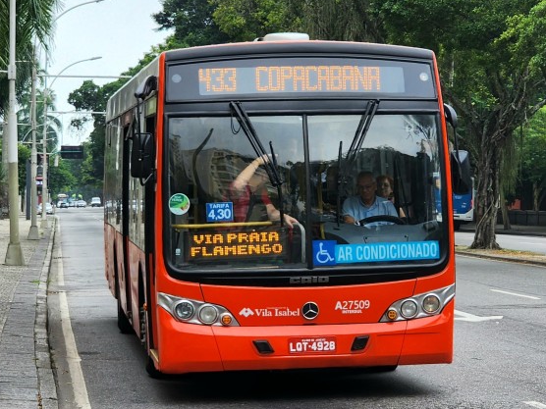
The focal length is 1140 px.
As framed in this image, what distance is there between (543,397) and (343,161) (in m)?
2.49

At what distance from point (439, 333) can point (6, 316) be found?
740 cm

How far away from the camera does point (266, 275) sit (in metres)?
8.90

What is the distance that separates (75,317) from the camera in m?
16.2

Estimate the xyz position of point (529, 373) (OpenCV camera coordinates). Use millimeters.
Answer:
(2357, 1550, 10409)

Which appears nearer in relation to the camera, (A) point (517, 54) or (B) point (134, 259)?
(B) point (134, 259)

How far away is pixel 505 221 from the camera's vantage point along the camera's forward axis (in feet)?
189

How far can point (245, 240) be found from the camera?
8.94m

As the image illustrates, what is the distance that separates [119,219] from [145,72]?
10.3 ft

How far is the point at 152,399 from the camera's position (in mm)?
9305

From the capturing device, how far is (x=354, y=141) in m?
9.16

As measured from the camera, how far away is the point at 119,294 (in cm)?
1399

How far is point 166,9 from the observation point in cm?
7113

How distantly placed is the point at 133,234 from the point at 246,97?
280cm

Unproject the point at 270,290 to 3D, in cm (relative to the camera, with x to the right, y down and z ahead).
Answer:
(-2, 68, 888)

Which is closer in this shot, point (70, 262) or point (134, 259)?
point (134, 259)

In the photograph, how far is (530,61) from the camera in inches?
1037

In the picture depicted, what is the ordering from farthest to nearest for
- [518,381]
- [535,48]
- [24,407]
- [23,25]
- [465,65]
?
[465,65] → [535,48] → [23,25] → [518,381] → [24,407]

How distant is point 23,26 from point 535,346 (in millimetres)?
13263

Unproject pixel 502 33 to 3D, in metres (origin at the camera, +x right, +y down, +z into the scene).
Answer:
(5.74, -4.27, 28.47)

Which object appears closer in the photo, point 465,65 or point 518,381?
point 518,381

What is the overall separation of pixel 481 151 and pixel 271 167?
28255 millimetres

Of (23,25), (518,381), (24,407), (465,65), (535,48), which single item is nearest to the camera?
(24,407)
